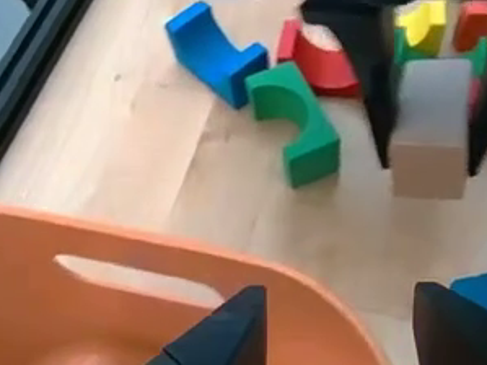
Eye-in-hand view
the plain wooden arch block at column 429, row 137 est. width	2.7 cm
the plain wooden arch block at column 429, row 137 range from camera	20.5 cm
sensor-to-red arch at column 324, row 64 distance	31.5 cm
